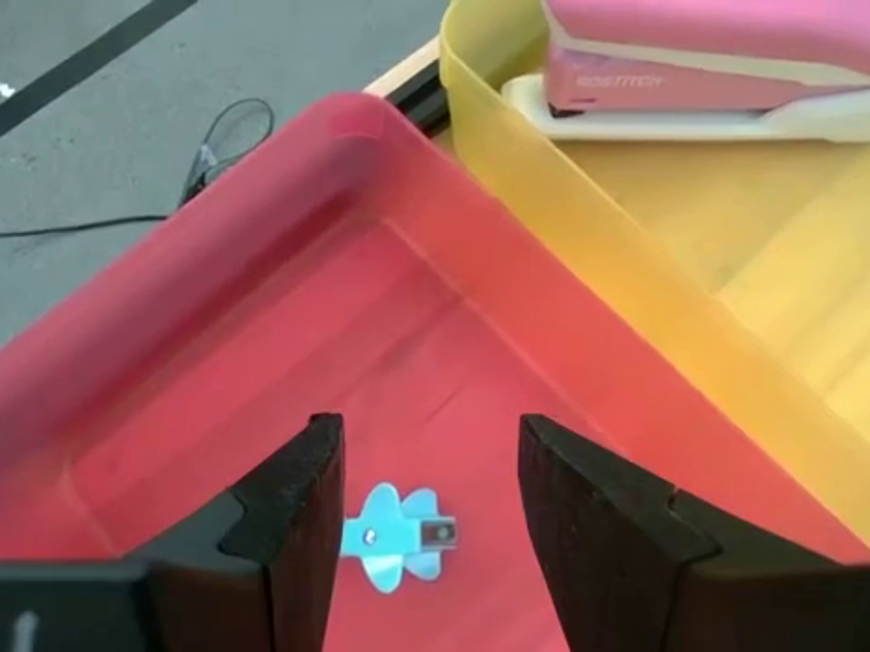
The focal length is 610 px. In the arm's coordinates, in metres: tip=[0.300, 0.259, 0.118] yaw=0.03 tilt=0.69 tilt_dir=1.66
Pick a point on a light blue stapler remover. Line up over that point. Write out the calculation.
Light blue stapler remover: at (395, 541)
Where the gripper would land: (427, 502)
Error right in the image: about -0.011 m
Error up in the image: about -0.014 m
Image right, in the arm's axes = (cos(yaw), sin(yaw)) = (cos(0.03), sin(0.03)) = (1.000, 0.030)
Image up, in the arm's axes = (-sin(yaw), cos(yaw)) = (-0.030, 1.000)
Move = error right * image right + error up * image up = -0.011 * (1.000, 0.030) + (-0.014) * (-0.030, 1.000) = (-0.011, -0.014) m
Target = tip + move = (0.300, 0.259) + (-0.011, -0.014) = (0.289, 0.245) m
Distance to move = sqrt((-0.011)^2 + (-0.014)^2) = 0.018 m
Lined up before moving (within 0.02 m)? 0.018 < 0.02, so yes
